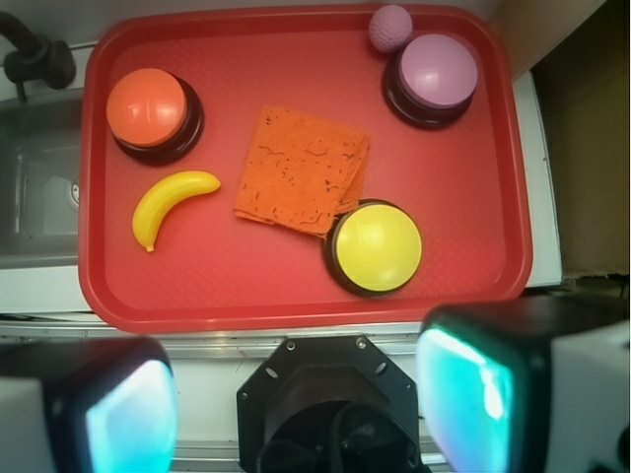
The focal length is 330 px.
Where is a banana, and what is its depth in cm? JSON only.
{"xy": [170, 202], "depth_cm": 28.6}
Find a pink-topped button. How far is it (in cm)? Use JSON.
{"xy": [433, 75], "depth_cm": 27.3}
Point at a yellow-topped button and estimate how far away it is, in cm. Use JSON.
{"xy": [375, 247], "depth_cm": 26.9}
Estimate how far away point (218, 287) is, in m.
0.292
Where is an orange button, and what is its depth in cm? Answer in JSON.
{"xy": [151, 110], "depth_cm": 27.5}
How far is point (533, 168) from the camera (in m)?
0.312
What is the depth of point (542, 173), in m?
0.312
